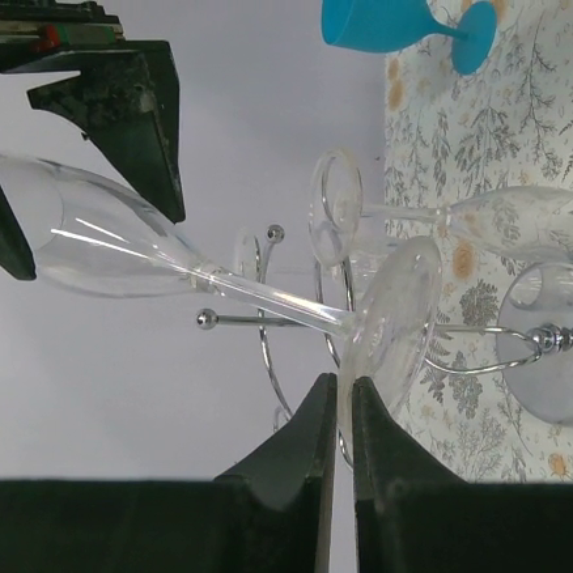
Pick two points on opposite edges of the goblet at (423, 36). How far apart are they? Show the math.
Physical size ~ 18.2 cm
Opposite edges: (322, 34), (493, 38)
Size in the image = sqrt((493 - 322)**2 + (38 - 34)**2) = 171 px
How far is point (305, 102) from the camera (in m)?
0.70
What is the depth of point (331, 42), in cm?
51.0
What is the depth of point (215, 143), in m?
0.65
